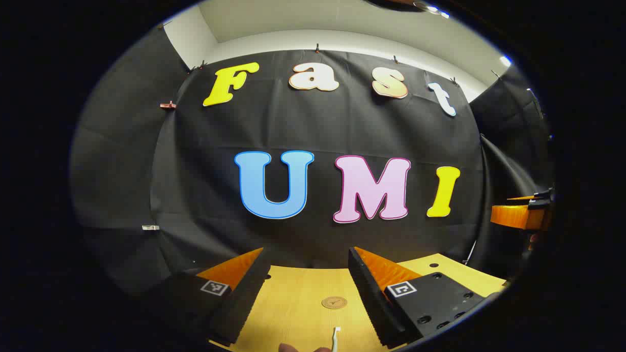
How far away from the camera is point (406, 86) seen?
677 mm

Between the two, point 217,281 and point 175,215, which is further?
point 175,215

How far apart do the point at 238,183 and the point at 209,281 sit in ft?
2.094

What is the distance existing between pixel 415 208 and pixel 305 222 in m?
0.529

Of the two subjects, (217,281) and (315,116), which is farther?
(315,116)

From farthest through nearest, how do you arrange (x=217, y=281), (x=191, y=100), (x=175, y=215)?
(x=191, y=100) > (x=175, y=215) > (x=217, y=281)

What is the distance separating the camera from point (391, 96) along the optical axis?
67.0cm

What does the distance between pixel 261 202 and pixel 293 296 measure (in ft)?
1.520

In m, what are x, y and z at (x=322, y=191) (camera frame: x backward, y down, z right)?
(-0.663, 0.070, 0.039)

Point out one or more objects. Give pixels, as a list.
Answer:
- wooden desktop (291, 311)
- toothbrush (335, 343)
- round brown coaster (334, 302)

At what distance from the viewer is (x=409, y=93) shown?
2.188 feet

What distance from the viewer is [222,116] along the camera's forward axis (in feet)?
2.141

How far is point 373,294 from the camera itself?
6.8 centimetres

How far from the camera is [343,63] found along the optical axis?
689mm

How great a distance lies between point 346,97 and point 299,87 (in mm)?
229

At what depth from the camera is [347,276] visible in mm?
611

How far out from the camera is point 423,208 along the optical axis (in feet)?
2.171

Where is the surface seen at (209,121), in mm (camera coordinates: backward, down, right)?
(-649, -308, -512)
